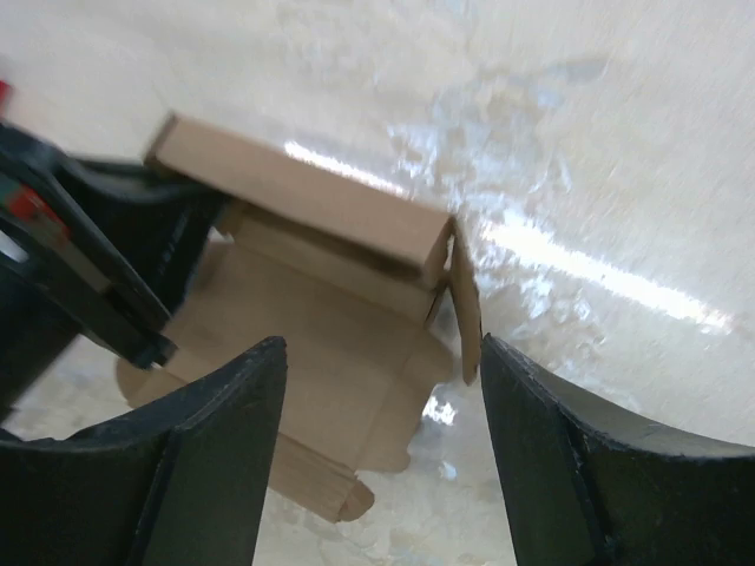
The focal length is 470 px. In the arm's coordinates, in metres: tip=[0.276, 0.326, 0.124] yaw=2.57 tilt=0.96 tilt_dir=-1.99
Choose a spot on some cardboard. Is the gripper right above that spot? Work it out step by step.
Cardboard: pixel (332, 265)
Where the gripper would land: (426, 336)
Gap right in the image: about -0.052 m
Gap up in the image: about 0.039 m
Image right, in the arm's axes = (cos(yaw), sin(yaw)) = (cos(2.57), sin(2.57)) = (-0.841, 0.541)
Image up, in the arm's axes = (-sin(yaw), cos(yaw)) = (-0.541, -0.841)
Move = gap right * image right + gap up * image up = -0.052 * (-0.841, 0.541) + 0.039 * (-0.541, -0.841) = (0.023, -0.061) m
Goal = tip + move = (0.276, 0.326) + (0.023, -0.061) = (0.299, 0.265) m
Distance to move = sqrt(0.023^2 + (-0.061)^2) = 0.065 m
Lined up (within 0.02 m)? 0.065 >= 0.02, so no
